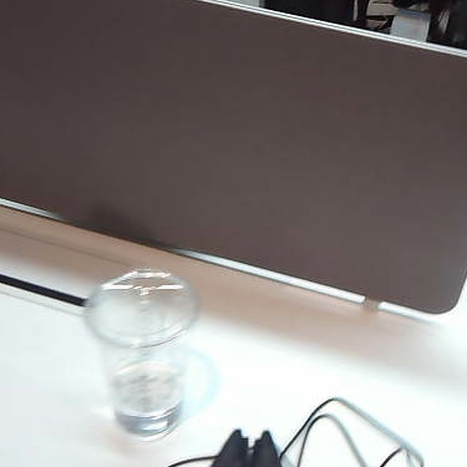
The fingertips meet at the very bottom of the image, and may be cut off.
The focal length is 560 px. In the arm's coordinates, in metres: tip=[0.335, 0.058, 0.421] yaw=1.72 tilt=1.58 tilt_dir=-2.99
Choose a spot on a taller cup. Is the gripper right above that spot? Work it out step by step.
Taller cup: at (145, 349)
Spot straight below the gripper: below the picture
Error right in the picture ~ -0.095 m
Error up in the picture ~ 0.279 m
Picture right, in the arm's axes = (cos(yaw), sin(yaw)) = (cos(1.72), sin(1.72)) = (-0.149, 0.989)
Picture up, in the arm's axes = (-sin(yaw), cos(yaw)) = (-0.989, -0.149)
Move = error right * picture right + error up * picture up = -0.095 * (-0.149, 0.989) + 0.279 * (-0.989, -0.149) = (-0.262, -0.136) m
New position = tip + move = (0.335, 0.058) + (-0.262, -0.136) = (0.073, -0.078) m
Length of the move = sqrt((-0.262)**2 + (-0.136)**2) = 0.295 m
Lined up (within 0.02 m)? 0.295 >= 0.02, so no
